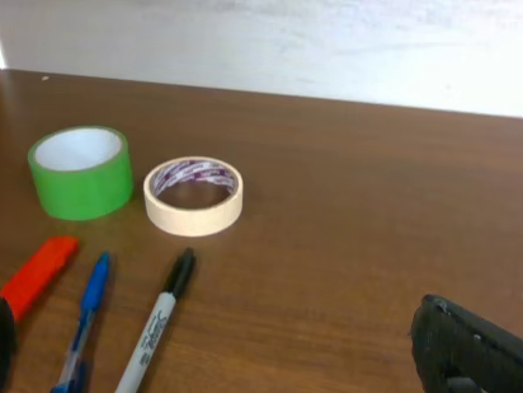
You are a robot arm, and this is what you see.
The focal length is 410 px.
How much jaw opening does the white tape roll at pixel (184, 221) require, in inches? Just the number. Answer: 3.3
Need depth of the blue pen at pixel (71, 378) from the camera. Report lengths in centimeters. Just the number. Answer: 23.7
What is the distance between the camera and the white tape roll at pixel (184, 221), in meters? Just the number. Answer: 0.342
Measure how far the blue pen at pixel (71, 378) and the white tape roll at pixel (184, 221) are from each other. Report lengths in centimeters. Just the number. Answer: 14.2
